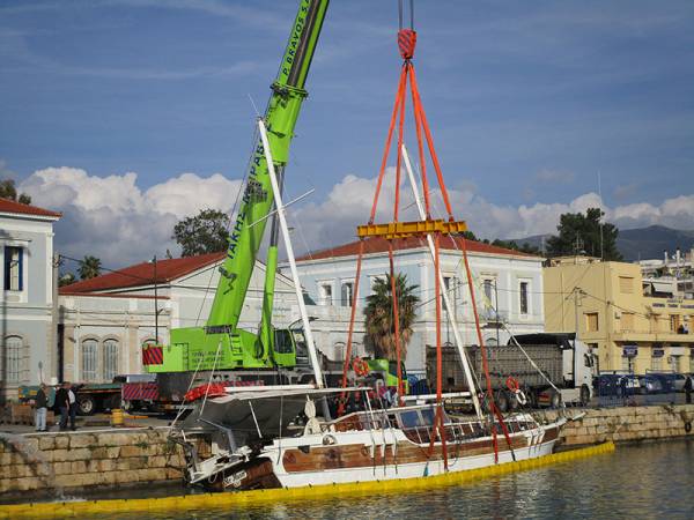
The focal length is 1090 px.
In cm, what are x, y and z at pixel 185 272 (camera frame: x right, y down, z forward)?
(-881, 66, 5928)

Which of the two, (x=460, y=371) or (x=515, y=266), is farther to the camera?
(x=515, y=266)

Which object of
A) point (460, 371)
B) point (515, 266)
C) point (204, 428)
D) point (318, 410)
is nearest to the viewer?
point (204, 428)

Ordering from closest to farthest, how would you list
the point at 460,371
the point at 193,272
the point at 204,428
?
the point at 204,428, the point at 460,371, the point at 193,272

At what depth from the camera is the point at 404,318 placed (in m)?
65.4

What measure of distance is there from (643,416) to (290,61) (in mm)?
23198

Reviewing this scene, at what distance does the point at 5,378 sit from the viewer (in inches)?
1971

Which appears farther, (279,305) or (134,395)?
(279,305)

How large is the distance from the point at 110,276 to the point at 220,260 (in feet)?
29.3

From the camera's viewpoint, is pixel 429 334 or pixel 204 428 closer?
pixel 204 428

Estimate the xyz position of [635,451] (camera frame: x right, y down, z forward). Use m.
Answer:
(11.37, 7.54, 42.78)

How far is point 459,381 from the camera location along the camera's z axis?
48.0 meters

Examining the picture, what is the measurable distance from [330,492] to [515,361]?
21.4 meters

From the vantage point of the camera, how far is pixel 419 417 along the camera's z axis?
1226 inches

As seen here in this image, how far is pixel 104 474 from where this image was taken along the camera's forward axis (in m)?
31.0

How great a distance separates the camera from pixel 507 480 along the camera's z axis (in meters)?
32.3

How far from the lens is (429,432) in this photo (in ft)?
102

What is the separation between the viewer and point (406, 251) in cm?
6975

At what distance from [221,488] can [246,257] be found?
9502 millimetres

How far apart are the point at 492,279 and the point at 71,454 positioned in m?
46.6

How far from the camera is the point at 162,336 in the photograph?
188ft

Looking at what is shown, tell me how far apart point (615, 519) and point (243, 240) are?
50.5 feet

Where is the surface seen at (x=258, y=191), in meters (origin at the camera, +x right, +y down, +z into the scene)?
(-2.90, -2.26, 35.62)
